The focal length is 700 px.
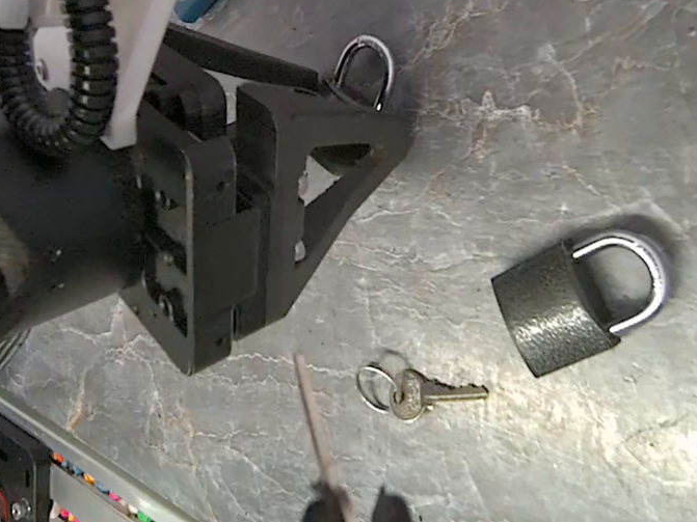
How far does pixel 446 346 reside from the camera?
10.09 inches

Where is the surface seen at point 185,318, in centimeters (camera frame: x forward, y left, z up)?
(18.9, 4.3, -1.3)

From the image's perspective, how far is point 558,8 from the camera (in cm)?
21.0

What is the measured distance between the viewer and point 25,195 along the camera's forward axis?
16.8 centimetres

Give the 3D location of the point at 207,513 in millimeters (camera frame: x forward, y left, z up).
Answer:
(361, 68, -110)

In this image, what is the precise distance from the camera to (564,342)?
0.702ft

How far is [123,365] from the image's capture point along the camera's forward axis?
1.298 ft

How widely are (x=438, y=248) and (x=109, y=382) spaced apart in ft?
0.779

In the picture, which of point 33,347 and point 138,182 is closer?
point 138,182

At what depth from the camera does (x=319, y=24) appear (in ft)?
0.894

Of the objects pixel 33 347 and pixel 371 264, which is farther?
pixel 33 347

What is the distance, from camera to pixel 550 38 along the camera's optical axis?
0.213m

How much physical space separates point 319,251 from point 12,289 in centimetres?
9.1

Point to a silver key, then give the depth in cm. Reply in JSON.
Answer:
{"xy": [424, 391], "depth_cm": 26.3}

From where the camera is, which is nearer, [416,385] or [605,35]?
[605,35]

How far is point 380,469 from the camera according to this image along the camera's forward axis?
284 mm

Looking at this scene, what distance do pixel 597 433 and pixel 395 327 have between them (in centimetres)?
7.8

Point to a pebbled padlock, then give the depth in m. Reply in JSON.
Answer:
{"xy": [561, 314], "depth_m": 0.212}

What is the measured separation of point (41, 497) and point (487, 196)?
36.6 cm

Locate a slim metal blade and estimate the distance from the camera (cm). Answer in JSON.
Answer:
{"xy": [313, 416], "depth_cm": 29.2}
